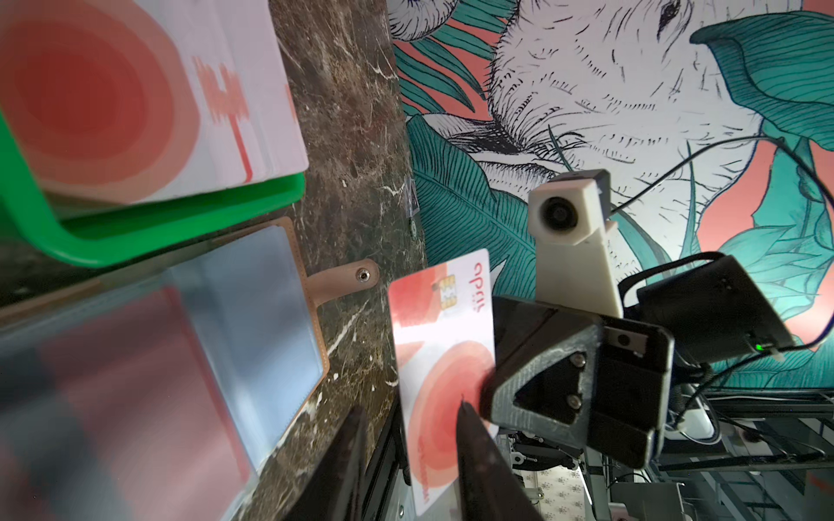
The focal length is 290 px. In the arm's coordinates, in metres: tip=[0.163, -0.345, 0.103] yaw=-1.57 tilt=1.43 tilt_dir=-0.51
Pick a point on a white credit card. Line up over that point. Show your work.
White credit card: pixel (439, 361)
Where the gripper would land: (409, 418)
Error right in the image: about 0.001 m
Error up in the image: about 0.016 m
Image right, in the arm's axes = (cos(yaw), sin(yaw)) = (cos(-1.57), sin(-1.57)) = (0.001, -1.000)
Image up, in the arm's axes = (-sin(yaw), cos(yaw)) = (1.000, 0.001)
Move = error right * image right + error up * image up = 0.001 * (0.001, -1.000) + 0.016 * (1.000, 0.001) = (0.016, -0.001) m
Goal = tip + move = (0.163, -0.345) + (0.016, -0.001) = (0.179, -0.346) m
Distance to move = sqrt(0.016^2 + (-0.001)^2) = 0.016 m
Lined up to begin with (within 0.02 m)? 0.016 < 0.02, so yes
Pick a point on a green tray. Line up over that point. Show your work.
Green tray: pixel (181, 215)
Where the gripper would land: (409, 418)
Error right in the image: about -0.059 m
Error up in the image: about 0.044 m
Image right, in the arm's axes = (cos(yaw), sin(yaw)) = (cos(-1.57), sin(-1.57)) = (0.001, -1.000)
Image up, in the arm's axes = (-sin(yaw), cos(yaw)) = (1.000, 0.001)
Move = error right * image right + error up * image up = -0.059 * (0.001, -1.000) + 0.044 * (1.000, 0.001) = (0.044, 0.059) m
Goal = tip + move = (0.163, -0.345) + (0.044, 0.059) = (0.207, -0.286) m
Distance to move = sqrt(0.044^2 + 0.059^2) = 0.074 m
Lined up to begin with (within 0.02 m)? 0.074 >= 0.02, so no
